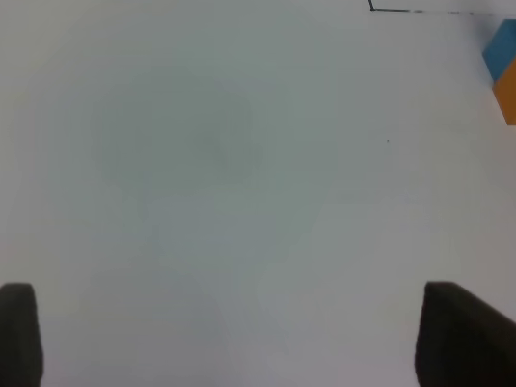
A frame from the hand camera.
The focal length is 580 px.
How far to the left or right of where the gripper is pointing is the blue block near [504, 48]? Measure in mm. 228 mm right
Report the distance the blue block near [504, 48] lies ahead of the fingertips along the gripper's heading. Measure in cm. About 36.7 cm
